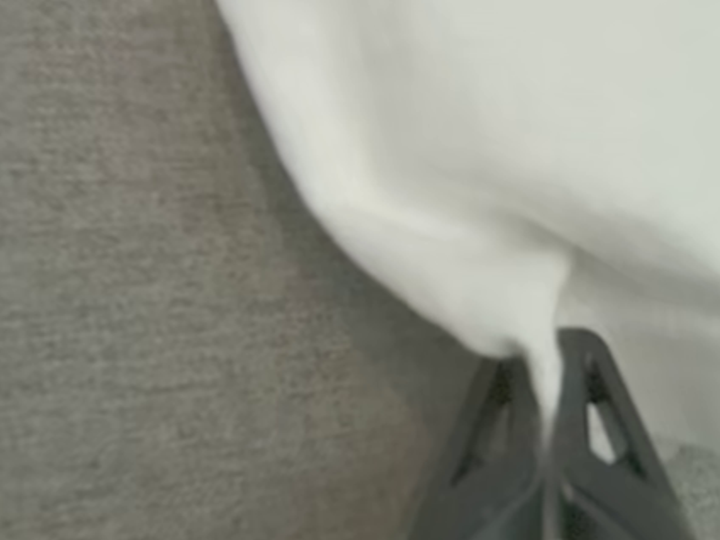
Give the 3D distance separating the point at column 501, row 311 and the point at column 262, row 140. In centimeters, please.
That's roughly 5 cm.

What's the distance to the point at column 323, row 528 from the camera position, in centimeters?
Approximately 11 cm.

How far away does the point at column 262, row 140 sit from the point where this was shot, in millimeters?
123 mm from the camera.

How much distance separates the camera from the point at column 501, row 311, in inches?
Roughly 4 in from the viewpoint.

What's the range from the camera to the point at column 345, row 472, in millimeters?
117 mm from the camera.

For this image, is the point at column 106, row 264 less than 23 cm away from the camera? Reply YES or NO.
YES

